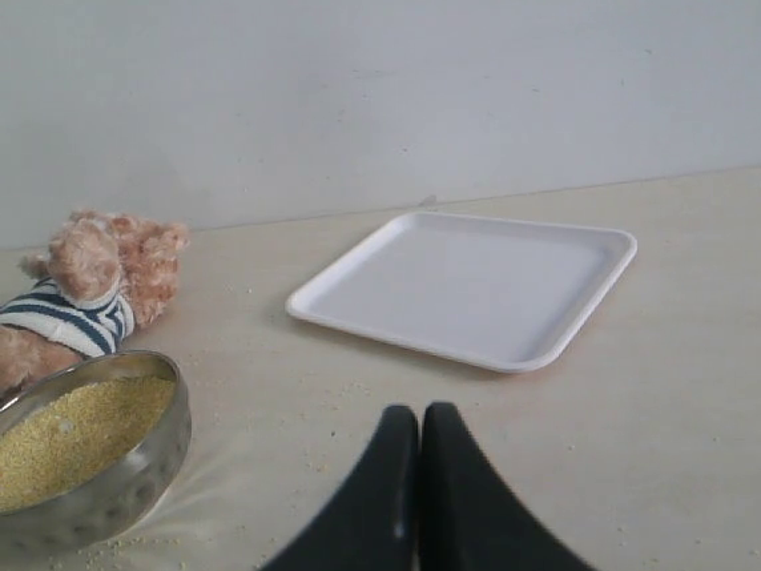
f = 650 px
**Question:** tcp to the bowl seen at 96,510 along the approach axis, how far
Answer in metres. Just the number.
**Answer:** 0.19

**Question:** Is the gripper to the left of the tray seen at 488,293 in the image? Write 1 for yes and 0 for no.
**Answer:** 1

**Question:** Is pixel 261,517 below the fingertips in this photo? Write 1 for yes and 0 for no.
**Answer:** 1

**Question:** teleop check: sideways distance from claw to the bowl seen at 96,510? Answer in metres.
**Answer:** 0.17 left

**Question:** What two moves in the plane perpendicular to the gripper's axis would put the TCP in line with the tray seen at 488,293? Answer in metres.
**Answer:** 0.06 right and 0.13 down

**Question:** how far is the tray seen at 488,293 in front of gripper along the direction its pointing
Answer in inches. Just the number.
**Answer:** 15

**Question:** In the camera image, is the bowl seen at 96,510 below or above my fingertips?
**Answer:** below

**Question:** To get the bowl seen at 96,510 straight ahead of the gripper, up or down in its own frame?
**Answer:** down

